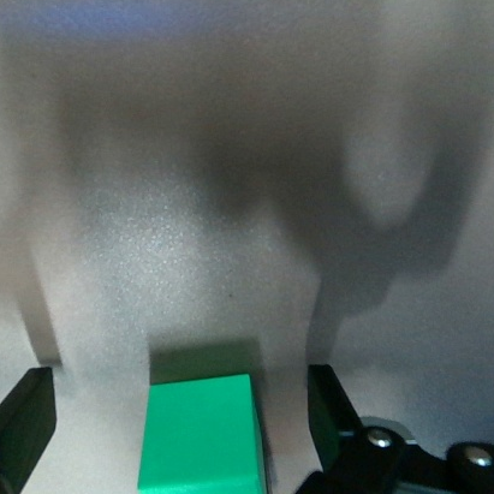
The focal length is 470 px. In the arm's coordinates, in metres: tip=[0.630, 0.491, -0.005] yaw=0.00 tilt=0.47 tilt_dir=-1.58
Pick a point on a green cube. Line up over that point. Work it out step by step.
Green cube: at (202, 445)
Going straight down, the gripper lands at: (181, 376)
Error right in the picture ~ 0.008 m
Error up in the picture ~ 0.003 m
Picture right, in the arm's axes = (cos(yaw), sin(yaw)) = (cos(0.00), sin(0.00)) = (1.000, 0.000)
Picture up, in the arm's axes = (-sin(yaw), cos(yaw)) = (0.000, 1.000)
Move = error right * picture right + error up * picture up = 0.008 * (1.000, 0.000) + 0.003 * (0.000, 1.000) = (0.008, 0.003) m
New position = tip + move = (0.630, 0.491) + (0.008, 0.003) = (0.638, 0.494) m
Distance to move = sqrt(0.008**2 + 0.003**2) = 0.009 m
Lined up before moving (within 0.02 m)? 0.009 < 0.02, so yes
